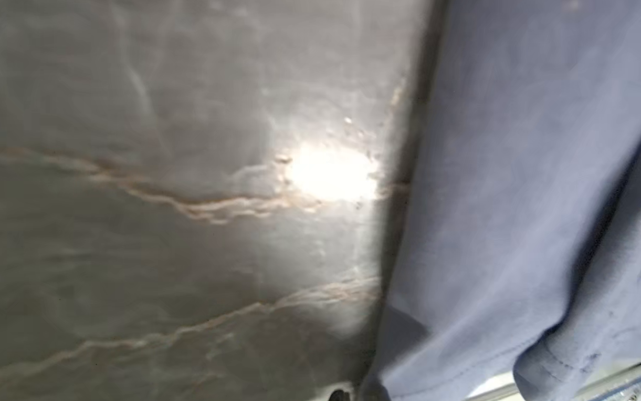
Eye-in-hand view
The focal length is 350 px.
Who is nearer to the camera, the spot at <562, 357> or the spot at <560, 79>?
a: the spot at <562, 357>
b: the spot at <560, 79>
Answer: b
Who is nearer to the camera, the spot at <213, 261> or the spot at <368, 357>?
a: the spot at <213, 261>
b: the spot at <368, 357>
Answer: a
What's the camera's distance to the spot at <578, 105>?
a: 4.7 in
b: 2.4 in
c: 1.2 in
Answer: b
